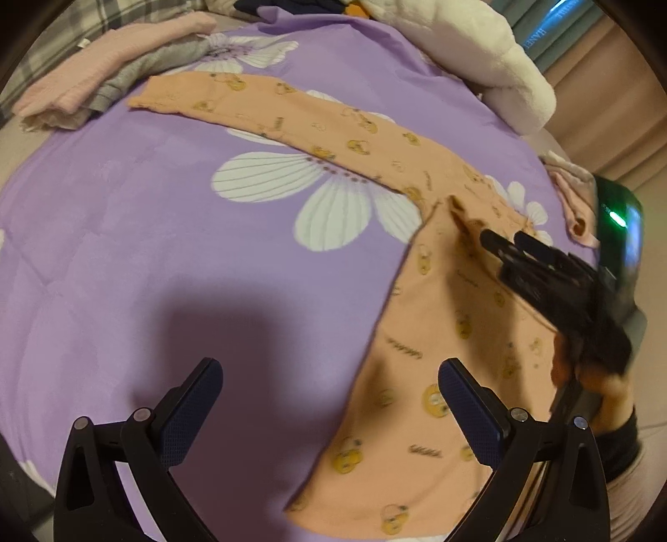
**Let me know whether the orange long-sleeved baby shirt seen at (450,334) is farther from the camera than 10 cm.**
yep

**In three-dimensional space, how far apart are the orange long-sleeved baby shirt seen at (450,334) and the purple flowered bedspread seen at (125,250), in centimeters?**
25.5 cm

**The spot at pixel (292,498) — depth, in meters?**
0.117 m

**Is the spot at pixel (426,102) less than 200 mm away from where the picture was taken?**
nope

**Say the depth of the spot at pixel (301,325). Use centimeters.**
16.2 cm

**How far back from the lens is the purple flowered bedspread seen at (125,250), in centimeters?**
13.1 cm

